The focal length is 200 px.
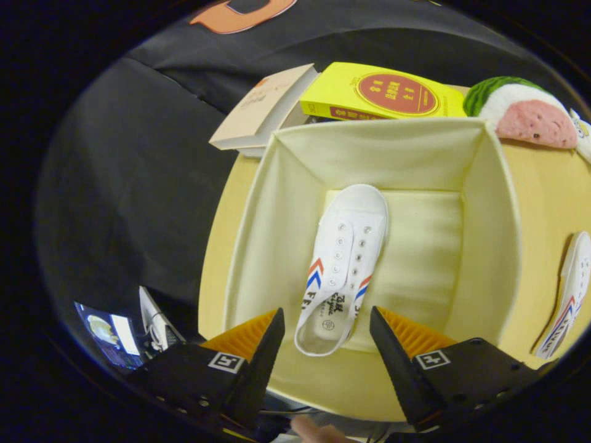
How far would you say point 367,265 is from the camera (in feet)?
0.636

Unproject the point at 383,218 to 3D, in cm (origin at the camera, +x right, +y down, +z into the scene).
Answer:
(9.5, -0.5, 20.1)

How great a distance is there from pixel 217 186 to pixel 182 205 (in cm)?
17.1

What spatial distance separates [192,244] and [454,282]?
83.1 cm

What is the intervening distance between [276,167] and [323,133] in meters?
0.055

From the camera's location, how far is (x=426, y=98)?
199 millimetres

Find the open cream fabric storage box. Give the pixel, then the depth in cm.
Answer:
[276,202], 18.5 cm

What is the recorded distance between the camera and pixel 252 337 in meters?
0.095

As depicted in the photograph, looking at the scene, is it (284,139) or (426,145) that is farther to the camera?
(284,139)

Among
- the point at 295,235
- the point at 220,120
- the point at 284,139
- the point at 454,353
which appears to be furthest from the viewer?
the point at 220,120

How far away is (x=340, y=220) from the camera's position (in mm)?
221

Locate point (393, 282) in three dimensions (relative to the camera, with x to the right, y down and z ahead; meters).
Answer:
(0.116, 0.086, 0.208)

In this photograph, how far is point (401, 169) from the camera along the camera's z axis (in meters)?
0.182

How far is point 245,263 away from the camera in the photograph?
0.530ft

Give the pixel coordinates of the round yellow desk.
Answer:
[553, 197]

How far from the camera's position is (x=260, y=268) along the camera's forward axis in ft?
0.574

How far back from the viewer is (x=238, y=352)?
76mm

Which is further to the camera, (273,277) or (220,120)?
(220,120)

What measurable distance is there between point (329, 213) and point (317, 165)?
6.7 cm
